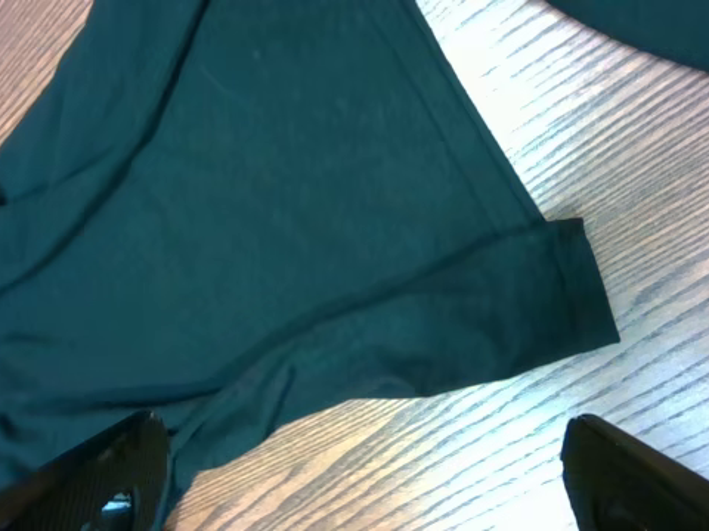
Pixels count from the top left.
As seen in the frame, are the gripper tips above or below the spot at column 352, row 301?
below
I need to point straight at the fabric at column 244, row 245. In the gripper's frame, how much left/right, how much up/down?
75 mm to the left; 42 mm down
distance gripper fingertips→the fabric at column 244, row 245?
~220 mm
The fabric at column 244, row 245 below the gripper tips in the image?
no
